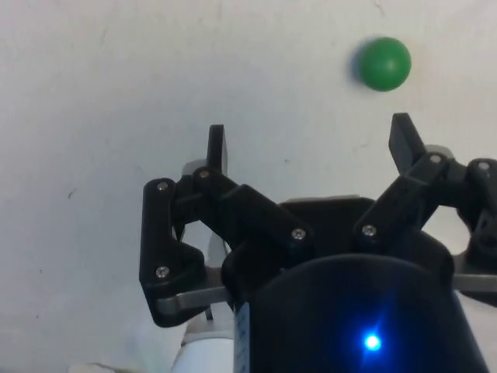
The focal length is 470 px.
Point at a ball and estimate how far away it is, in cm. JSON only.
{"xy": [384, 64], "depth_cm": 38.0}
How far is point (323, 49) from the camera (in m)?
0.412
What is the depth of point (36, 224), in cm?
52.4
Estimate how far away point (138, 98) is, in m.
0.436
